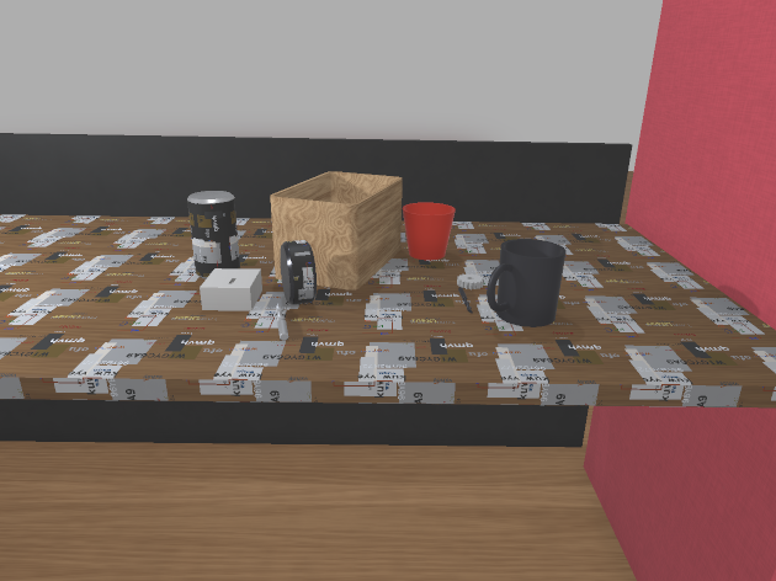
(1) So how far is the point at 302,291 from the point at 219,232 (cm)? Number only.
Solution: 18
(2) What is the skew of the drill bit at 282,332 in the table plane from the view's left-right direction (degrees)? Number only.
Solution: 76
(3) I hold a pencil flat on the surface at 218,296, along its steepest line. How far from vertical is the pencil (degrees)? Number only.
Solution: 0
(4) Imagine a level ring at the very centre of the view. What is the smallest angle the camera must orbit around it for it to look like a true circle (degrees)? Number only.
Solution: 68
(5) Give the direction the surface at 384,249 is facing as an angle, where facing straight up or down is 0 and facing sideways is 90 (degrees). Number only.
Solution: 90
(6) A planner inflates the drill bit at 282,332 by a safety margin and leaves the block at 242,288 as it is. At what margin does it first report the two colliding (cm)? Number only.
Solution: 3
